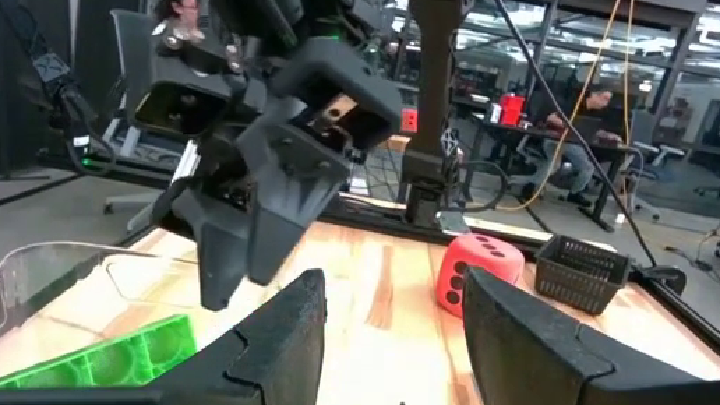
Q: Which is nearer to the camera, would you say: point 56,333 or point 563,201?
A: point 56,333
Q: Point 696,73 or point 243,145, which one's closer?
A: point 243,145
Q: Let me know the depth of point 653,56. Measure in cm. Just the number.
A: 427
